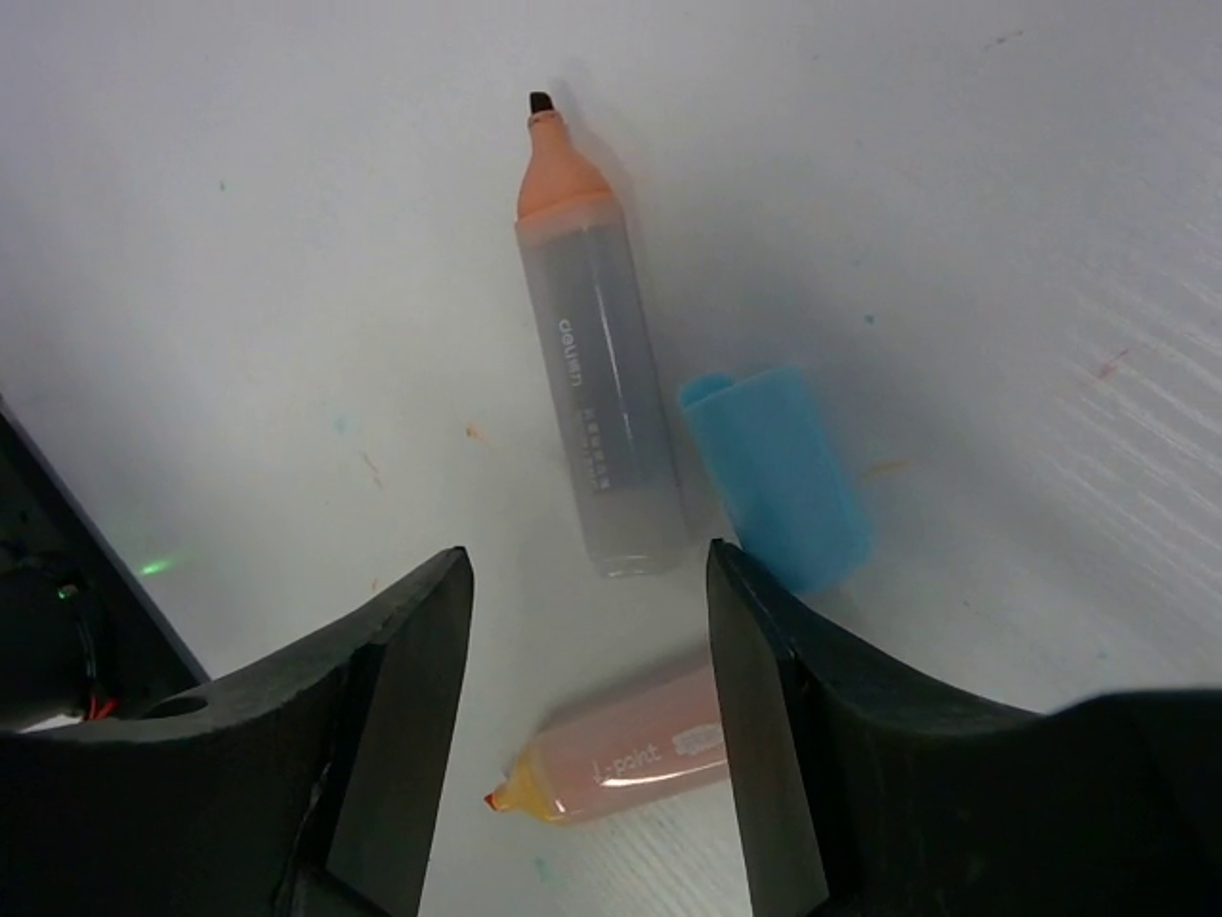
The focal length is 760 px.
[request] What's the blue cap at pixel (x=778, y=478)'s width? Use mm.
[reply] I'd estimate 23 millimetres.
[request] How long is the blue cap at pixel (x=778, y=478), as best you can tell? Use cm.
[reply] It comes to about 4.1 centimetres.
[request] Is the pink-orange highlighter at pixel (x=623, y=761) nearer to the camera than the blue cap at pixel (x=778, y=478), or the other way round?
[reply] I'd say the blue cap.
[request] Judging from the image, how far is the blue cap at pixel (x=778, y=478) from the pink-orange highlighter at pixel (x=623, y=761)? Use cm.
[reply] 7.8 centimetres or so.
